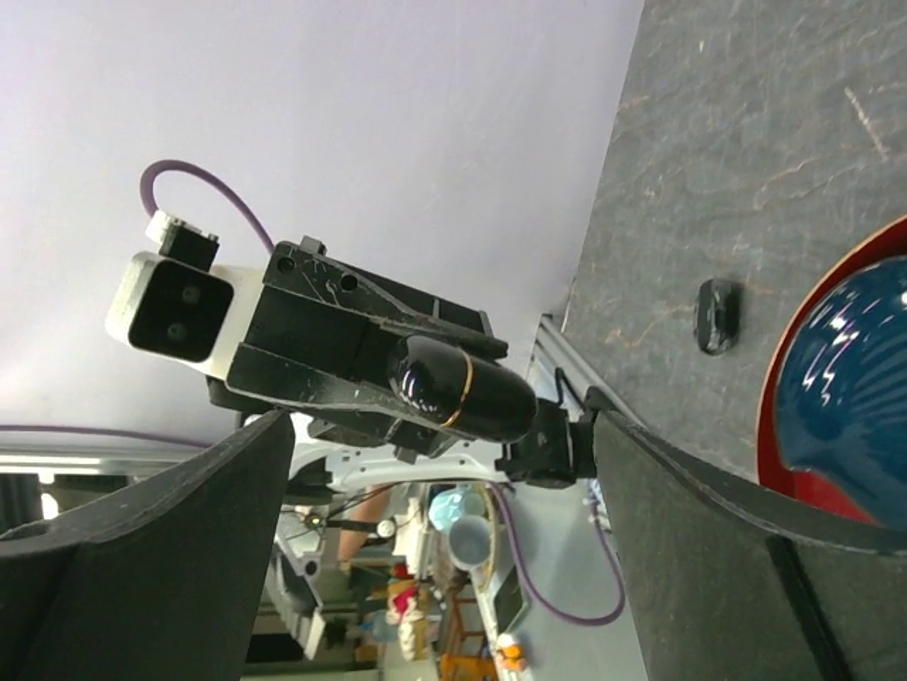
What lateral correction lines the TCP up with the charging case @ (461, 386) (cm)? right by 0.5 centimeters
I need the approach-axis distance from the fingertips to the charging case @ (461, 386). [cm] 1.2 centimeters
